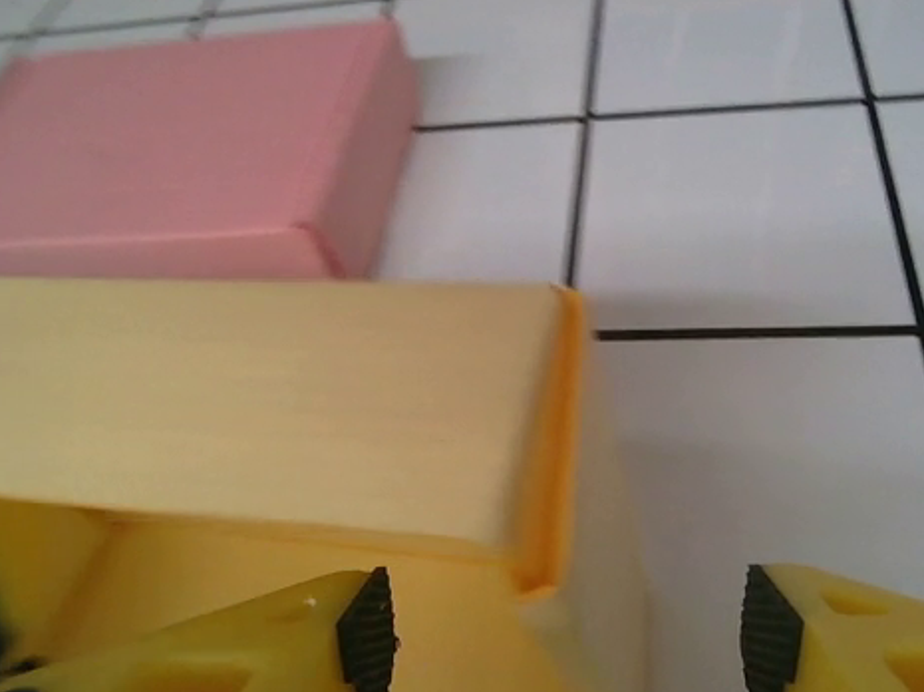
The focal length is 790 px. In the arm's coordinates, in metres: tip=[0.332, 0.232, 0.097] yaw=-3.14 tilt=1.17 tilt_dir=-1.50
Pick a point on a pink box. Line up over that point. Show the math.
Pink box: pixel (229, 158)
Spot straight below the gripper: (567, 610)
Error right in the picture ≈ -0.109 m
Error up in the picture ≈ 0.162 m
Picture right, in the arm's axes = (cos(yaw), sin(yaw)) = (cos(-3.14), sin(-3.14)) = (-1.000, -0.002)
Picture up, in the arm's axes = (-sin(yaw), cos(yaw)) = (0.002, -1.000)
Move = error right * picture right + error up * picture up = -0.109 * (-1.000, -0.002) + 0.162 * (0.002, -1.000) = (0.109, -0.162) m
Target = tip + move = (0.332, 0.232) + (0.109, -0.162) = (0.441, 0.070) m
Length of the move = sqrt(0.109^2 + (-0.162)^2) = 0.195 m
Lined up before the move (within 0.02 m)? 0.195 >= 0.02, so no
